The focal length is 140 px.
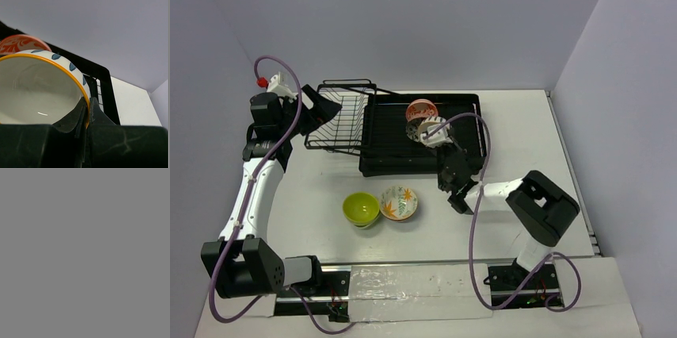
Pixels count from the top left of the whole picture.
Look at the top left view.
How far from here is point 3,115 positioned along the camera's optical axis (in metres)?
0.159

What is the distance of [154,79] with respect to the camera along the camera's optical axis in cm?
62.1

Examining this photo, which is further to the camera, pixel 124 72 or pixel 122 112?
pixel 124 72

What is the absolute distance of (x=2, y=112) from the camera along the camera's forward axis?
0.158 m

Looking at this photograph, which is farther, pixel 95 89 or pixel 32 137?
pixel 95 89

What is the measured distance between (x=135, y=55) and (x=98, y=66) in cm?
20.4

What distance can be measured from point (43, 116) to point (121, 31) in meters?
0.404

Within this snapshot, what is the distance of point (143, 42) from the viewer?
0.488m

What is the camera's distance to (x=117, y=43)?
0.494 m

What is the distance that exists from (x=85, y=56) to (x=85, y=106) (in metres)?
0.437

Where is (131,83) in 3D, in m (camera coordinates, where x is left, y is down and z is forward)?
(-0.226, -0.001, 0.639)

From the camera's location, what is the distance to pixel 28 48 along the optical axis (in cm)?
29.9

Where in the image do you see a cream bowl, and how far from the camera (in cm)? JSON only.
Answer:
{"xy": [31, 88], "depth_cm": 17.0}

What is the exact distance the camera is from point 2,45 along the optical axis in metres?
0.272

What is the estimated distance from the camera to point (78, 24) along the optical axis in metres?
0.447

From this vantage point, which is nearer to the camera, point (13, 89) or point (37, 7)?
point (13, 89)

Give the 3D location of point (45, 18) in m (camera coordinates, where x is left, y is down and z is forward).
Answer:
(0.120, -0.205, 0.435)

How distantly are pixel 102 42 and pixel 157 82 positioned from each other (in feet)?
1.156
